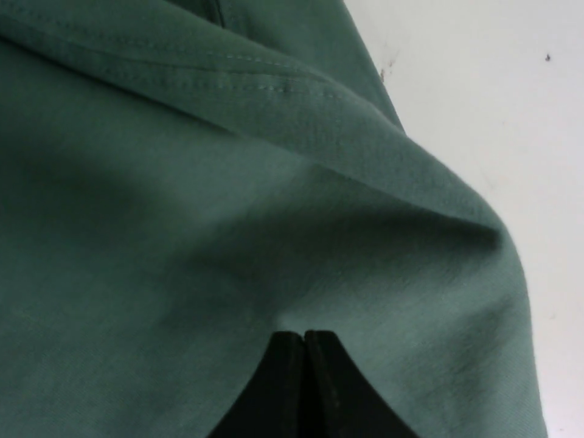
the point at <47, 274> compared to the point at <519, 50>, nearer ... the point at <47, 274>
viewer distance to the point at <205, 84> ... 6.0 inches
estimated depth of the point at <540, 326> ... 9.0 inches
depth to the point at <123, 306> ... 6.2 inches
the point at <191, 228> distance to camera ... 6.3 inches
viewer distance to the point at <427, 211> ... 6.7 inches
